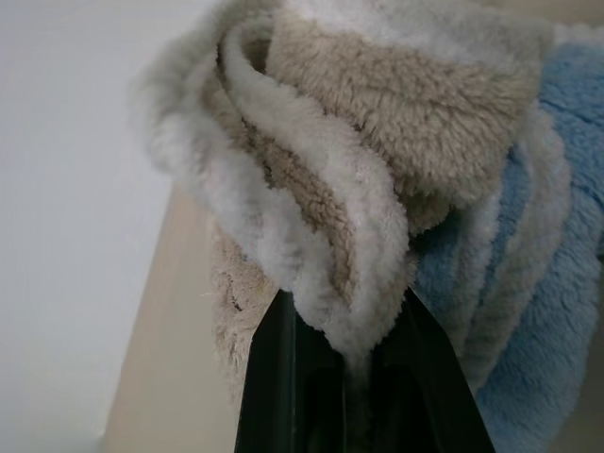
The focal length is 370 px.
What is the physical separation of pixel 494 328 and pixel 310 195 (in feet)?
0.174

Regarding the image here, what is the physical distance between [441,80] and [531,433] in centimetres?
8.3

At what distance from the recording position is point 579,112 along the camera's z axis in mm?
73

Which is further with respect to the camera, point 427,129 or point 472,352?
point 472,352

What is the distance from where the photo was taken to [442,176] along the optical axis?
0.211 feet

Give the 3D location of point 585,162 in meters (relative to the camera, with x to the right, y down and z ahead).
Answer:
(0.056, -0.012, 0.072)

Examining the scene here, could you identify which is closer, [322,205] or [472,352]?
[322,205]

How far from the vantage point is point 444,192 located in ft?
0.222

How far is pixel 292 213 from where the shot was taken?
0.060m

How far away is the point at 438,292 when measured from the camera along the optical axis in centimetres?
8.0

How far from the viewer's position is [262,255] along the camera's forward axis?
60 mm

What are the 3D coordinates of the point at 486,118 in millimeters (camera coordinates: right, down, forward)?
(32, -18, 62)

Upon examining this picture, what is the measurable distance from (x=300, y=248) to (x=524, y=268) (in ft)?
0.162

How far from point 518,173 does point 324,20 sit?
0.154ft

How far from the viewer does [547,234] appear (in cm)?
7.4

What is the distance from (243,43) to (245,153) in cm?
2.6

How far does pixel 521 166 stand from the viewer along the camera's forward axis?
0.072 metres

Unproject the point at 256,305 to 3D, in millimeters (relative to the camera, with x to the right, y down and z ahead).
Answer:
(-12, 23, 107)

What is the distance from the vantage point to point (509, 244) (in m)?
0.075
